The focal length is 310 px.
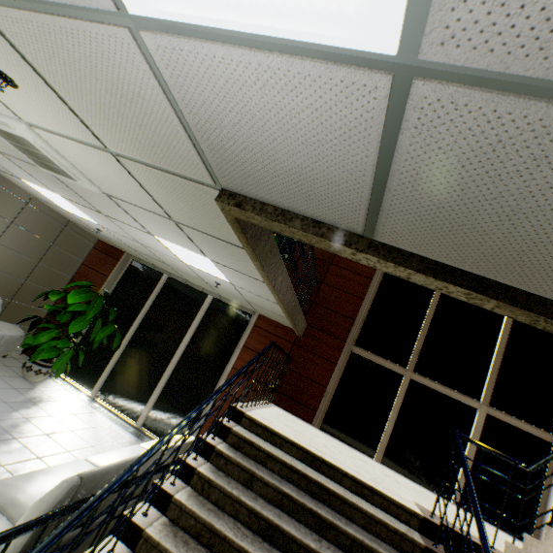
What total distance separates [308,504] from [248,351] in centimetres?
380

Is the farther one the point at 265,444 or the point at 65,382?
the point at 65,382

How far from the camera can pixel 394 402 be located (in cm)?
602

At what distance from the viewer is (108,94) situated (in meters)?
1.65

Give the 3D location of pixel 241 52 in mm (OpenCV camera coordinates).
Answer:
(-117, -740, 1034)

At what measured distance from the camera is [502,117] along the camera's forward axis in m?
0.83

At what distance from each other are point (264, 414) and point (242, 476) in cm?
129

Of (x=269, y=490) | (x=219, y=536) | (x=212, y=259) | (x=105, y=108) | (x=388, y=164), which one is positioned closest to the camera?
(x=388, y=164)

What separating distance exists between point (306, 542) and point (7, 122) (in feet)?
14.8

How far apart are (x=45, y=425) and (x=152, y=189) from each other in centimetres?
468

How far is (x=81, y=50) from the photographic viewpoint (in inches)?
55.9

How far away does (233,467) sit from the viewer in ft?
10.8

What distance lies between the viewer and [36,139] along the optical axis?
2804 mm

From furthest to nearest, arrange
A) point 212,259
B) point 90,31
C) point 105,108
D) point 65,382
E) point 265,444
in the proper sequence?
point 65,382 → point 212,259 → point 265,444 → point 105,108 → point 90,31

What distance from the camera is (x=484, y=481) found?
17.6 feet

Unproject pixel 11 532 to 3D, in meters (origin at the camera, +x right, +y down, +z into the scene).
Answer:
(-1.49, 1.44, 1.75)

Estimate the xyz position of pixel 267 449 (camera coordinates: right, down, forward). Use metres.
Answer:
(-0.10, 1.98, 3.53)

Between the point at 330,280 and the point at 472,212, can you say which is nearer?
the point at 472,212

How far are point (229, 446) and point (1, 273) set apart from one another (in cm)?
644

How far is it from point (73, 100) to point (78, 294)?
5.26 meters

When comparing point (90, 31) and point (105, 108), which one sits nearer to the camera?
point (90, 31)

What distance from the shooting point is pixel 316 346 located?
21.3 feet

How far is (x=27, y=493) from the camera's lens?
2575 mm
